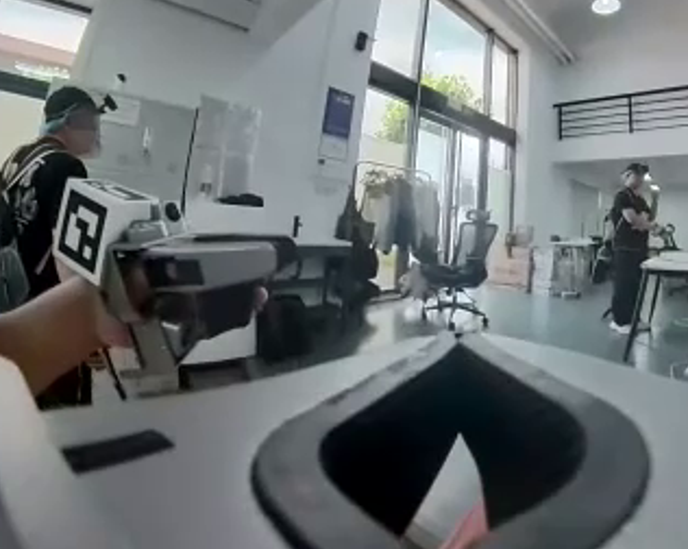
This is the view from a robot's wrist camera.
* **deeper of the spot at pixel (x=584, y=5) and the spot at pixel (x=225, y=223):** spot at pixel (x=584, y=5)
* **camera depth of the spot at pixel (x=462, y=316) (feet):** 11.1
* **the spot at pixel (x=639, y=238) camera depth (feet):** 7.6
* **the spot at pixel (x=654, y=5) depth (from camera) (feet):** 9.0
